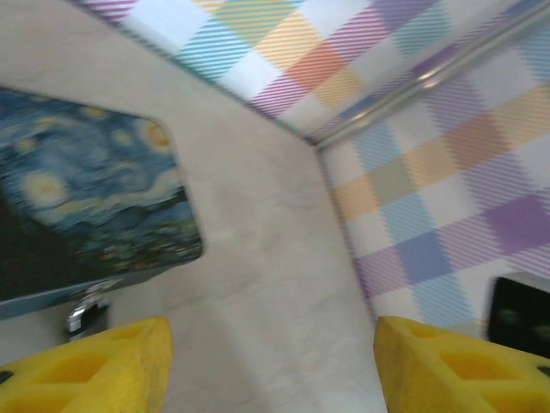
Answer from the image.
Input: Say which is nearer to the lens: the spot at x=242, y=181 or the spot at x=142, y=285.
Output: spot at x=142, y=285
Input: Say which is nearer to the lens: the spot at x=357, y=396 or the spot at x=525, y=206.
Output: spot at x=357, y=396
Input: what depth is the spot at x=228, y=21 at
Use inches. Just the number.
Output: 19.0
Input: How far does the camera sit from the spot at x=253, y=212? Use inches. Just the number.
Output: 19.4
